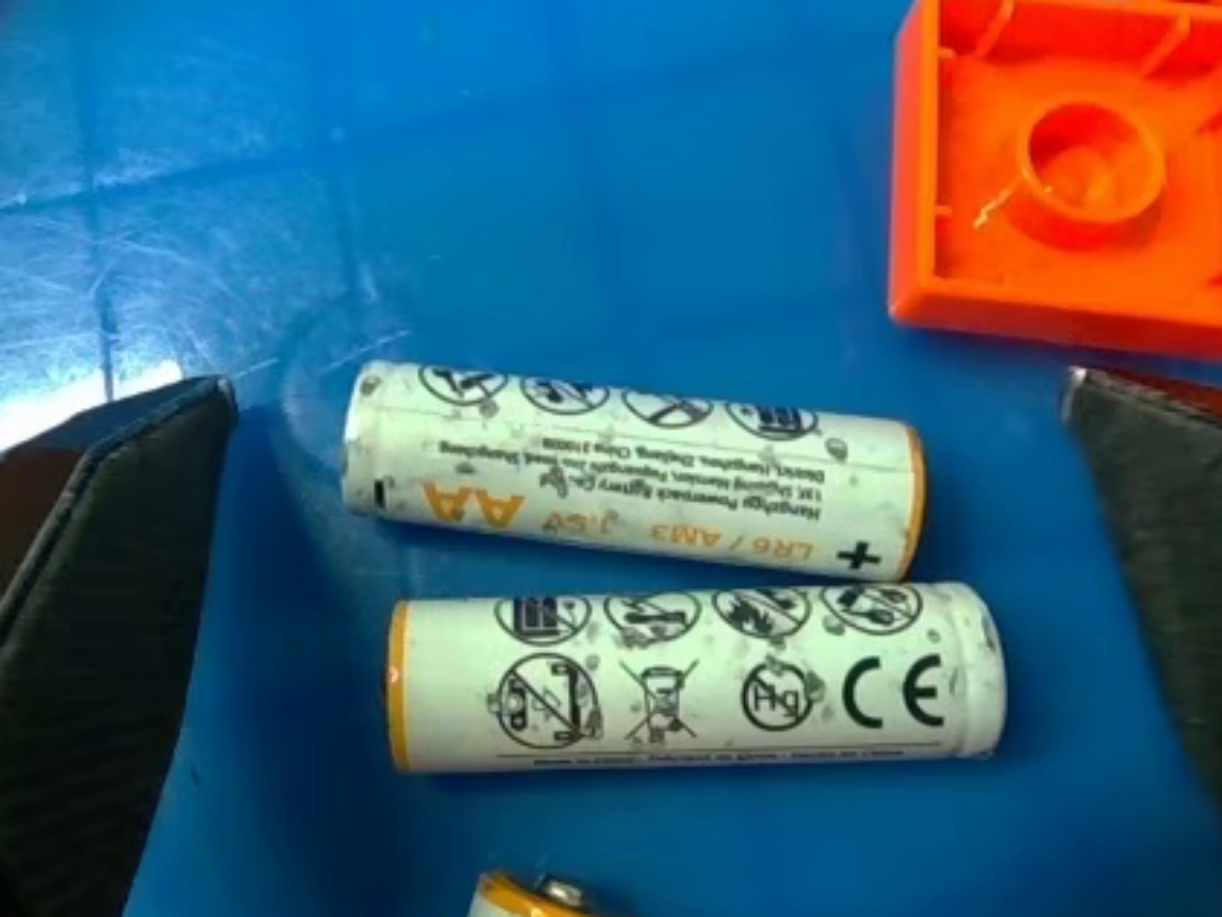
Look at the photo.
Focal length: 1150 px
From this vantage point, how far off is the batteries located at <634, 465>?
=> 9 cm
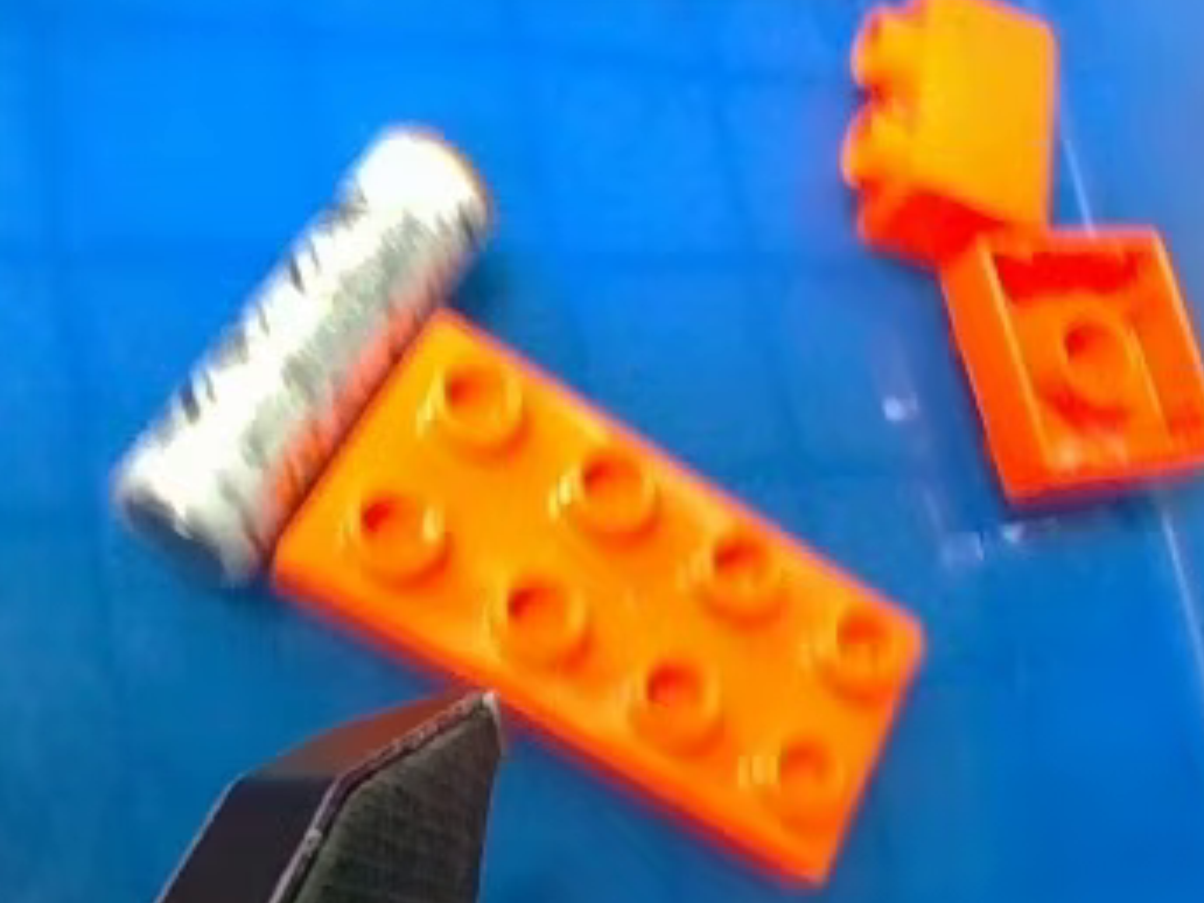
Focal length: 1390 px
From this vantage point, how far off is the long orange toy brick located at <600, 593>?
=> 14 cm
